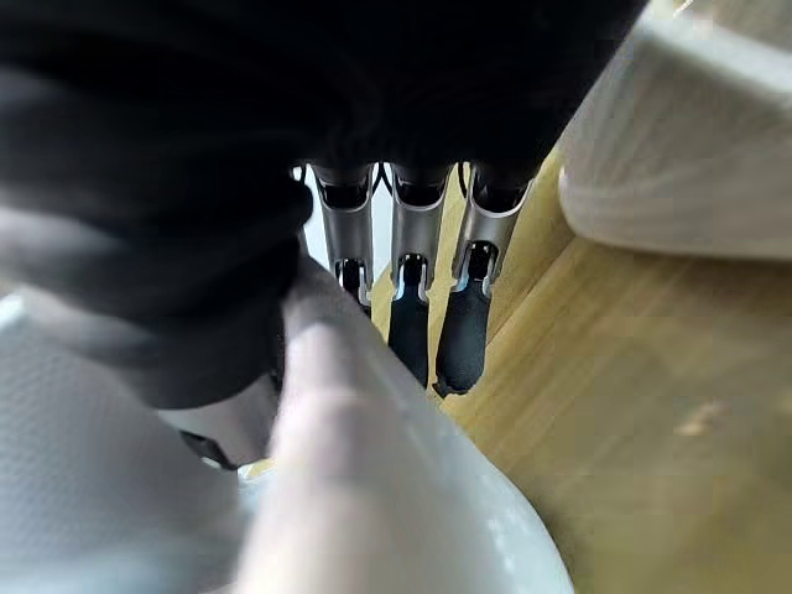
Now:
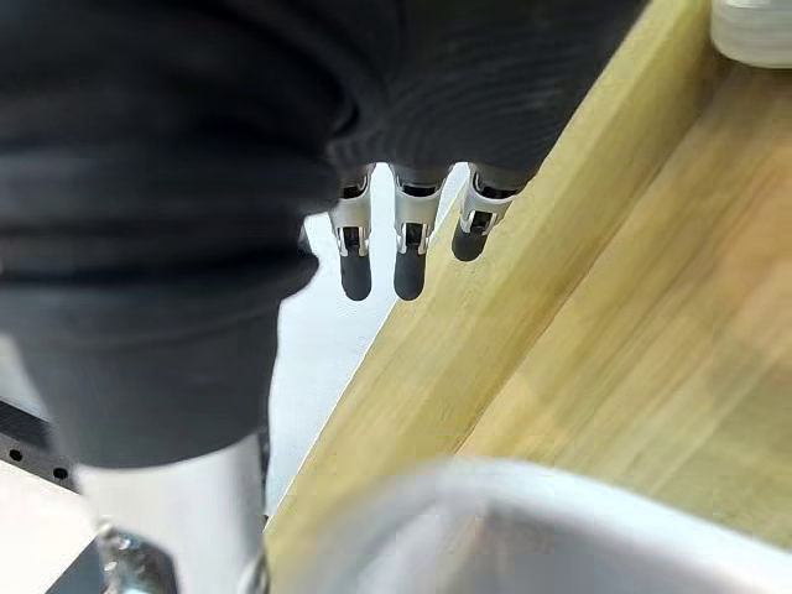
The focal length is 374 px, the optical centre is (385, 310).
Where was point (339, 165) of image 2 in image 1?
on the gripper
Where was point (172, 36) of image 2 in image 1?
on the gripper
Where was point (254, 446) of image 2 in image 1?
on the gripper
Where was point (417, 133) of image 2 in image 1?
on the gripper
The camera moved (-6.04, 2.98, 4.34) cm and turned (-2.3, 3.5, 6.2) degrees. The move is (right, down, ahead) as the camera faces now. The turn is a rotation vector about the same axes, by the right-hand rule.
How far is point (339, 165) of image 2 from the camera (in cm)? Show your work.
In image 1: it moves with the camera, so can't triangulate
Depth: about 7.2 cm
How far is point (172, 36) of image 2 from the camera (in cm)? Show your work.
In image 1: it moves with the camera, so can't triangulate
Depth: about 3.2 cm
